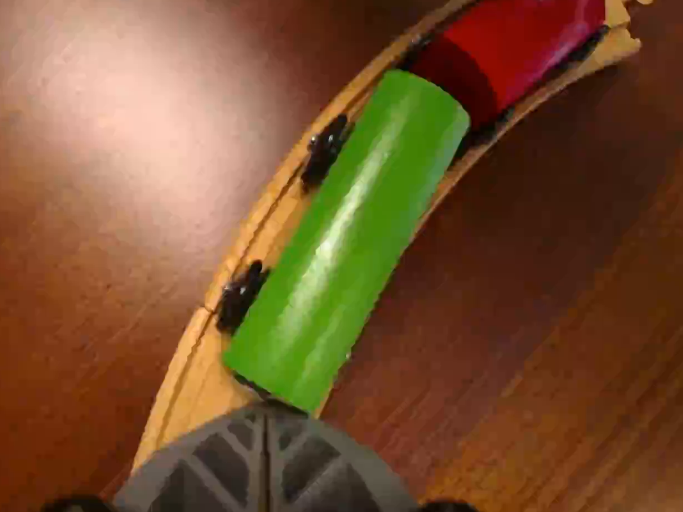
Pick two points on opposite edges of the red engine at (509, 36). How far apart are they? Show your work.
Real size ≈ 2.4 cm
Edges: (478, 0), (547, 78)
Size in pixels = √((547 - 478)² + (78 - 0)²) = 104 px
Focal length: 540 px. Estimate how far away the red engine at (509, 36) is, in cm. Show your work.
Depth = focal length · real size / size in pixels = 540 · 2.4 / 104 = 12.5 cm
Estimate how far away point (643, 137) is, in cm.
16.6
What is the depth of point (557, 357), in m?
0.156
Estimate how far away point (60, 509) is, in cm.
8.0
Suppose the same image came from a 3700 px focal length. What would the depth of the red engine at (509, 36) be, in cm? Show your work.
Depth = focal length · real size / size in pixels = 3700 · 2.4 / 104 = 85.4 cm
